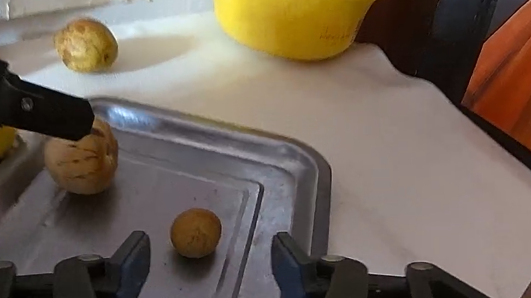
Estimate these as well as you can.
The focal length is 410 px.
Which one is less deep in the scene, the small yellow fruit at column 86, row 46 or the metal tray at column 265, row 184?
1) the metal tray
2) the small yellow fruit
1)
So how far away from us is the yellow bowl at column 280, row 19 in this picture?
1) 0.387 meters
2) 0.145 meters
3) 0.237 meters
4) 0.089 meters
1)
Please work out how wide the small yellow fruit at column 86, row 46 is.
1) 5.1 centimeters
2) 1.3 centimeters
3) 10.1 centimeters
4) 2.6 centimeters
1)
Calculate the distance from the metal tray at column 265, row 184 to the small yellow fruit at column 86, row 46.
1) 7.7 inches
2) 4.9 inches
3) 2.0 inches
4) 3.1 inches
1)
